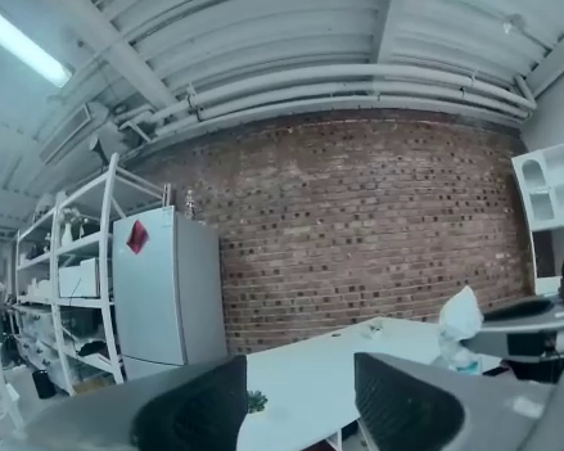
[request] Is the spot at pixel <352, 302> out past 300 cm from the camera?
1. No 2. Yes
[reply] 1
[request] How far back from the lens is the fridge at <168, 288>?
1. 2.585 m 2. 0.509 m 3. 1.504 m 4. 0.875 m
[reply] 4
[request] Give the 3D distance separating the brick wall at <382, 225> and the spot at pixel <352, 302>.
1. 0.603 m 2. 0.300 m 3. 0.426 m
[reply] 1
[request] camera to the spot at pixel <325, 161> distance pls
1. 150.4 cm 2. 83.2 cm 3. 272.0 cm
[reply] 1
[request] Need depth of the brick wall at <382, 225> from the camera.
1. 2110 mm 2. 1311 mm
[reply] 2
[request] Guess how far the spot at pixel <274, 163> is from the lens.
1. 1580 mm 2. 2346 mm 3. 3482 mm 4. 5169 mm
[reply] 1
